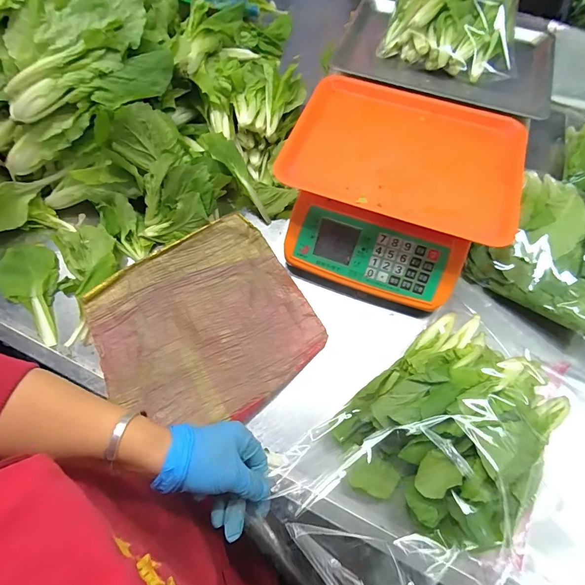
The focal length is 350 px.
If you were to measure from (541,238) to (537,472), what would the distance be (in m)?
0.300

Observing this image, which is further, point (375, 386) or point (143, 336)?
point (143, 336)

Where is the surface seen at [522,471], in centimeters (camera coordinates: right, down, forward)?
(22.6, 17.6, 34.6)

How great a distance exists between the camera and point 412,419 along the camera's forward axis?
0.360 meters

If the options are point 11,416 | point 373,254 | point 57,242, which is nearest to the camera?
point 11,416

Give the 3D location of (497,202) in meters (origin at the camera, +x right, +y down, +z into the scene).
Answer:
(0.245, -0.107, 0.420)

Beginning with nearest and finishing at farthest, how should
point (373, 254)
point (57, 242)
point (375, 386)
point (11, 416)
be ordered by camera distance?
point (11, 416) → point (375, 386) → point (373, 254) → point (57, 242)

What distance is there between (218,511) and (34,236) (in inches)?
19.39

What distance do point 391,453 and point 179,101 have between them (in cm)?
60.5

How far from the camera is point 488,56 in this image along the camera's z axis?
1.821 ft

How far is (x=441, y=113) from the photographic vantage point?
1.690 ft

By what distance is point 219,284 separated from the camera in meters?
0.513

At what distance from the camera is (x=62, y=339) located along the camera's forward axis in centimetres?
47.0

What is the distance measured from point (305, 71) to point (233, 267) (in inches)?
20.97

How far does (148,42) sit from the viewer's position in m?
0.508

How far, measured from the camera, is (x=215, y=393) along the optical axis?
42.9 cm

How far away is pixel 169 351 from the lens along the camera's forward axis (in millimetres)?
462

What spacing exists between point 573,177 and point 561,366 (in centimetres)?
30.6

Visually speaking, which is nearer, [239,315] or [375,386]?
[375,386]

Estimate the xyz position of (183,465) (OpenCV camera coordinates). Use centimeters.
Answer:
(-9.1, 14.4, 29.3)

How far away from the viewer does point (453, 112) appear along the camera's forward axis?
51.4 cm

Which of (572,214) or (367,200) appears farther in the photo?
(572,214)

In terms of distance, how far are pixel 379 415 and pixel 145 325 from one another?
32.2cm
